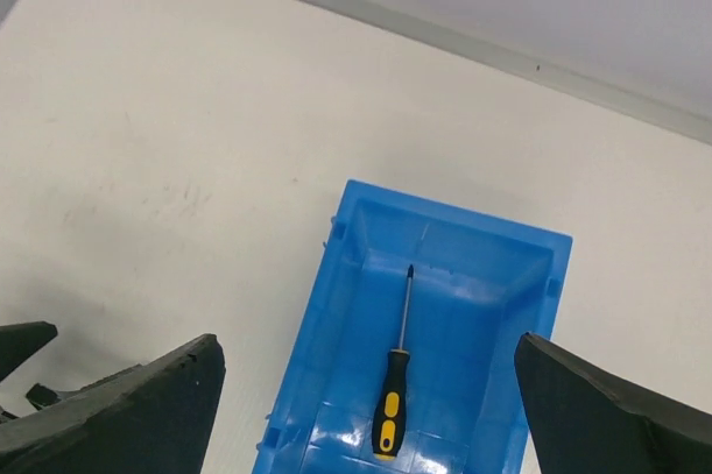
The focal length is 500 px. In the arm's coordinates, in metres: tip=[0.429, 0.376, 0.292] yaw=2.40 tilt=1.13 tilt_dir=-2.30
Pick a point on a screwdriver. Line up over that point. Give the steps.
Screwdriver: pixel (389, 414)
Spot straight below the gripper: (383, 385)
Offset right in the image: about 0.005 m
Offset up in the image: about -0.021 m
Image right, in the arm's axes = (cos(yaw), sin(yaw)) = (cos(2.40), sin(2.40)) = (-0.737, 0.675)
Image up, in the arm's axes = (-sin(yaw), cos(yaw)) = (-0.675, -0.737)
Move = offset right * image right + offset up * image up = 0.005 * (-0.737, 0.675) + (-0.021) * (-0.675, -0.737) = (0.010, 0.019) m
Goal = tip + move = (0.429, 0.376) + (0.010, 0.019) = (0.439, 0.395) m
Distance to move = sqrt(0.010^2 + 0.019^2) = 0.021 m
Lined up to begin with (within 0.02 m)? 0.021 >= 0.02, so no
